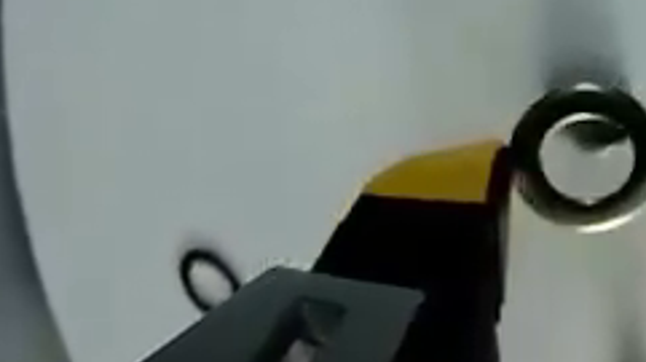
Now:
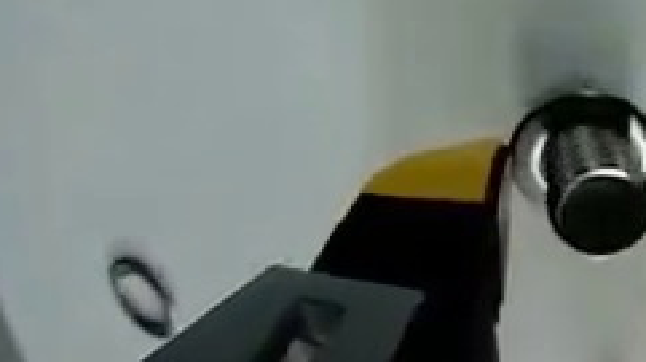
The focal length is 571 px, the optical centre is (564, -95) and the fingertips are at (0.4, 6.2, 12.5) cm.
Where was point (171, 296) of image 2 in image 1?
[238, 284]
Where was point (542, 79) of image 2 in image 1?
[544, 83]
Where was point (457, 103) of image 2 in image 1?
[468, 106]
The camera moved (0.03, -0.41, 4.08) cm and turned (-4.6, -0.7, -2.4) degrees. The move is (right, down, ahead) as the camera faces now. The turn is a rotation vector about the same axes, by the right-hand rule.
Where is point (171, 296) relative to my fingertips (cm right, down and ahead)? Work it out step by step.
In image 1: (238, 284)
Lens distortion: too large to triangulate
Depth by eye ~ 13.1 cm
Right of the camera ~ -14.2 cm
Down from the camera ~ 14.1 cm
Offset = (right, down, depth) - fingertips = (-14.2, 14.1, 13.1) - (0.4, 6.2, 12.5) = (-14.6, 7.9, 0.6) cm
Is that point where the fingertips would close? no
